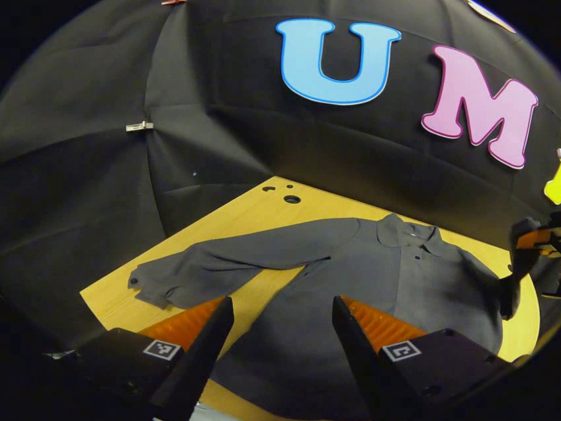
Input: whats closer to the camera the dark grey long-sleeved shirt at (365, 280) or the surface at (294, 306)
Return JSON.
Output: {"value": "surface at (294, 306)"}
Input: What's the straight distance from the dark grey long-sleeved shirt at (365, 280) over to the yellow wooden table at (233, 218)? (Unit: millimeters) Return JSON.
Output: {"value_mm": 376}
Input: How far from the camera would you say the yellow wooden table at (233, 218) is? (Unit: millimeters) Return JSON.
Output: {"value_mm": 563}
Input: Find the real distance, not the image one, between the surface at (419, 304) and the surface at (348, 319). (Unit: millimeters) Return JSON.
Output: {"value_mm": 312}
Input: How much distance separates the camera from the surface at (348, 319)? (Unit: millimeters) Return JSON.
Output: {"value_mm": 111}
